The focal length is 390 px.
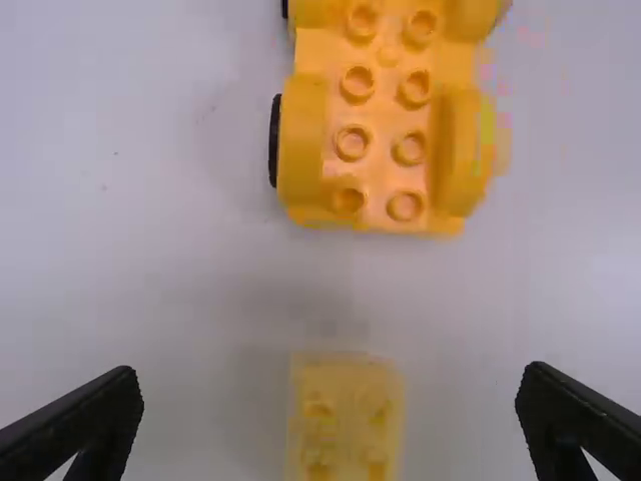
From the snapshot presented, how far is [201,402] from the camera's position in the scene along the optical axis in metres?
0.131

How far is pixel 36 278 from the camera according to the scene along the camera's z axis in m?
0.124

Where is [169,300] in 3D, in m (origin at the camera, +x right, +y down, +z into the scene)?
(-0.052, 0.018, 0.127)

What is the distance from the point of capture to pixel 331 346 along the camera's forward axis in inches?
5.14

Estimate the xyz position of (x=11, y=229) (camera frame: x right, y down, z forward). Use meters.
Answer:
(-0.100, -0.005, 0.122)

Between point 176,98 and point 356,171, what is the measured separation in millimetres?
62

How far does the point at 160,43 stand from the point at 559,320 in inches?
6.20

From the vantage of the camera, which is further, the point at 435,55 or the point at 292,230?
the point at 292,230

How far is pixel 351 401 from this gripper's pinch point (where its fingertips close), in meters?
0.020

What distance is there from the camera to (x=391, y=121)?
4.09 inches

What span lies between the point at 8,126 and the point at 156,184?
0.047 metres

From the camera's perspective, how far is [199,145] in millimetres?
122

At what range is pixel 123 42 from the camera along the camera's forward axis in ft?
0.385

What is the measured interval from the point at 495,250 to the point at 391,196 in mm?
49

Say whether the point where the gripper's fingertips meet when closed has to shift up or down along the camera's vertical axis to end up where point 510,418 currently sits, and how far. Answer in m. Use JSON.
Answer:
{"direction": "down", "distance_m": 0.027}

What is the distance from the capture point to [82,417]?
7.3 centimetres

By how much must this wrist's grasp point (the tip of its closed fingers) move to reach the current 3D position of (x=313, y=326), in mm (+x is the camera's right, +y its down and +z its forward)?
(-5, -7, 35)

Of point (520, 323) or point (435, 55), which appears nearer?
point (435, 55)

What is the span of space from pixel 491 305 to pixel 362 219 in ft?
0.195

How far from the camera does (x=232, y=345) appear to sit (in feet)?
0.424

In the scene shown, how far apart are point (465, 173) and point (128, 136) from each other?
100 mm

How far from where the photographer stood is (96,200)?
122mm

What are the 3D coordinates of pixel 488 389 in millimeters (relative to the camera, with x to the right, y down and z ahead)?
(55, 50, 135)

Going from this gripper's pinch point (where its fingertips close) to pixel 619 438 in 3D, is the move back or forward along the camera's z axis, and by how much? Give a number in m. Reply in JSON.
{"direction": "back", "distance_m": 0.031}
